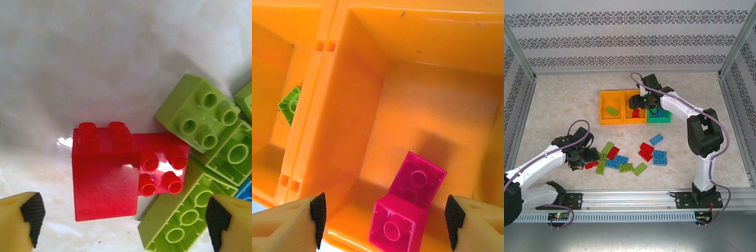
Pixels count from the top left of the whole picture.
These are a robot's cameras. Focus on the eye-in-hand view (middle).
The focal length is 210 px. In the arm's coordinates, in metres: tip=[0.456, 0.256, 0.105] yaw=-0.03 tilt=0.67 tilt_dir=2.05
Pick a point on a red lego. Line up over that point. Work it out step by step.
Red lego: at (412, 202)
Going straight down, the gripper lands at: (416, 185)
Offset right in the image: about -0.003 m
Offset up in the image: about -0.012 m
Image right, in the arm's axes = (cos(yaw), sin(yaw)) = (cos(-0.03), sin(-0.03)) = (1.000, -0.030)
Image up, in the arm's axes = (-sin(yaw), cos(yaw)) = (0.030, 1.000)
Move = offset right * image right + offset up * image up = -0.003 * (1.000, -0.030) + (-0.012) * (0.030, 1.000) = (-0.003, -0.012) m
New position = tip + move = (0.456, 0.256) + (-0.003, -0.012) = (0.453, 0.244) m
Distance to move = sqrt((-0.003)^2 + (-0.012)^2) = 0.012 m
Already lined up (within 0.02 m)? 0.012 < 0.02, so yes
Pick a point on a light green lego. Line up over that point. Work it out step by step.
Light green lego: at (290, 105)
Going straight down, the gripper lands at: (416, 185)
Offset right in the image: about -0.130 m
Offset up in the image: about 0.074 m
Image right, in the arm's axes = (cos(yaw), sin(yaw)) = (cos(-0.03), sin(-0.03)) = (1.000, -0.030)
Image up, in the arm's axes = (-sin(yaw), cos(yaw)) = (0.030, 1.000)
Move = offset right * image right + offset up * image up = -0.130 * (1.000, -0.030) + 0.074 * (0.030, 1.000) = (-0.128, 0.078) m
New position = tip + move = (0.456, 0.256) + (-0.128, 0.078) = (0.328, 0.334) m
Distance to move = sqrt((-0.128)^2 + 0.078^2) = 0.150 m
Already lined up (within 0.02 m)? 0.150 >= 0.02, so no
